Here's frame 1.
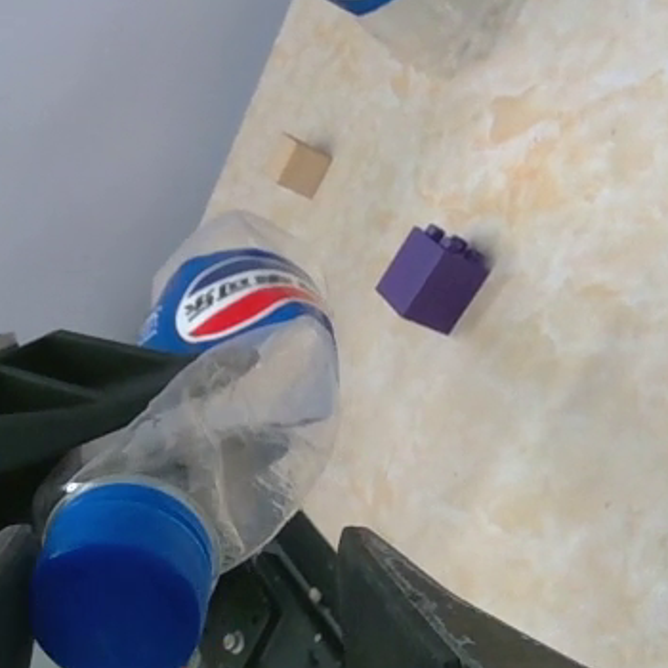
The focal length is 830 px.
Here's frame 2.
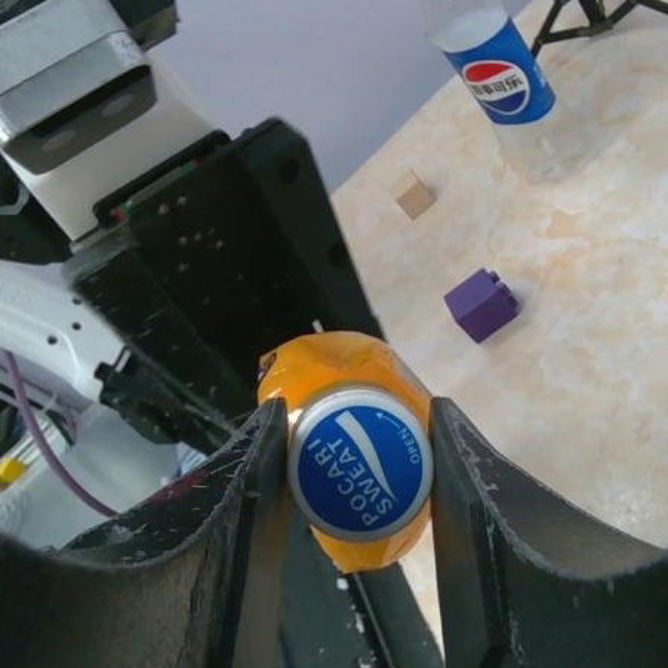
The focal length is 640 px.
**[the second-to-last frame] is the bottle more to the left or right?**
left

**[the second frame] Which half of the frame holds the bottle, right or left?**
right

